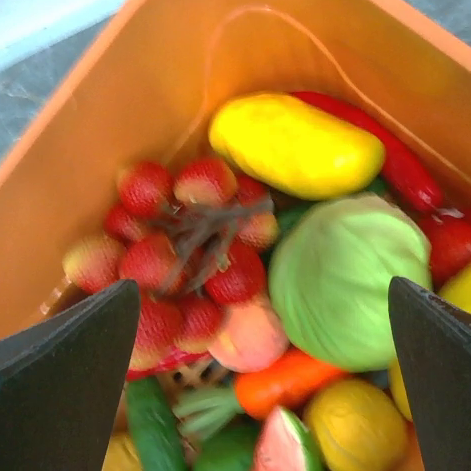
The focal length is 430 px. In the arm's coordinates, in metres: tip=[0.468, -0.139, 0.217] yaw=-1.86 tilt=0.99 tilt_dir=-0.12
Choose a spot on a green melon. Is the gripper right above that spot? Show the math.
Green melon: at (347, 281)
Spot straight below the gripper: (300, 281)
Gap right in the picture ~ 0.024 m
Gap up in the picture ~ 0.000 m
Picture right, in the arm's axes = (cos(yaw), sin(yaw)) = (cos(-1.86), sin(-1.86)) = (-0.285, -0.958)
Picture up, in the arm's axes = (-sin(yaw), cos(yaw)) = (0.958, -0.285)
Move = gap right * picture right + gap up * picture up = 0.024 * (-0.285, -0.958) + 0.000 * (0.958, -0.285) = (-0.007, -0.023) m
New position = tip + move = (0.468, -0.139) + (-0.007, -0.023) = (0.461, -0.162) m
Distance to move = sqrt((-0.007)**2 + (-0.023)**2) = 0.024 m
Lined up (within 0.02 m)? 0.024 >= 0.02, so no
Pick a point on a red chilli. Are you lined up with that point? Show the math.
Red chilli: at (407, 171)
Spot straight below the gripper: (300, 281)
Gap right in the picture ~ 0.060 m
Gap up in the picture ~ 0.070 m
Picture right, in the arm's axes = (cos(yaw), sin(yaw)) = (cos(-1.86), sin(-1.86)) = (-0.285, -0.958)
Picture up, in the arm's axes = (-sin(yaw), cos(yaw)) = (0.958, -0.285)
Move = gap right * picture right + gap up * picture up = 0.060 * (-0.285, -0.958) + 0.070 * (0.958, -0.285) = (0.050, -0.077) m
New position = tip + move = (0.468, -0.139) + (0.050, -0.077) = (0.518, -0.216) m
Distance to move = sqrt(0.050**2 + (-0.077)**2) = 0.092 m
Lined up (within 0.02 m)? 0.092 >= 0.02, so no
